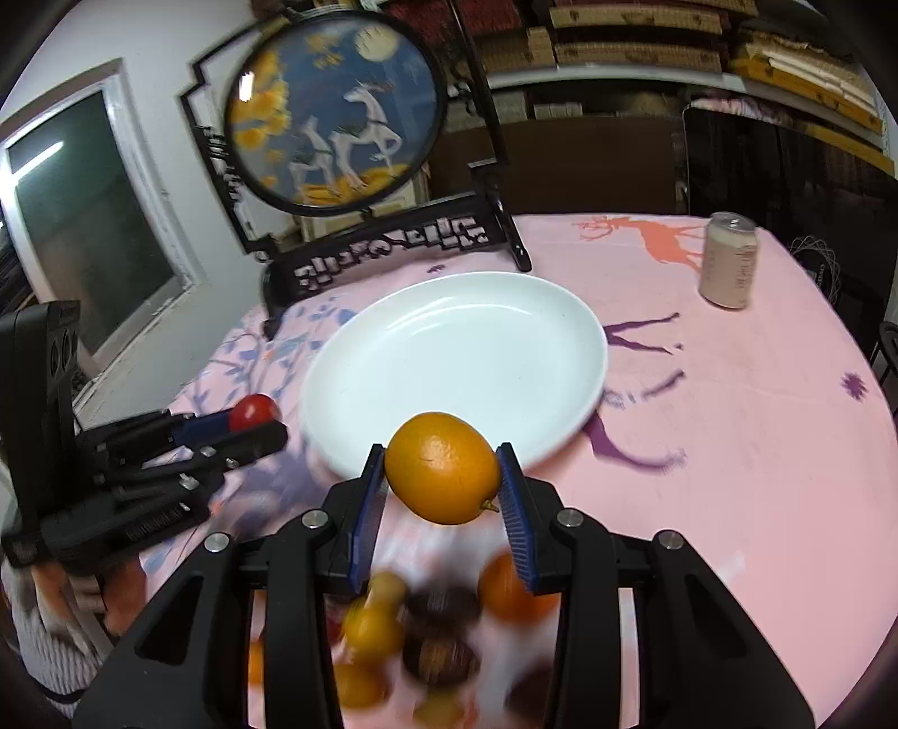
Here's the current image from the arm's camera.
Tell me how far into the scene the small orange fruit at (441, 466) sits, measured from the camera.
10.0 centimeters
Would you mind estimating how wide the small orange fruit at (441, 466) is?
3.7 centimeters
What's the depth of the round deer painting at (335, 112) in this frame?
33.6 centimeters
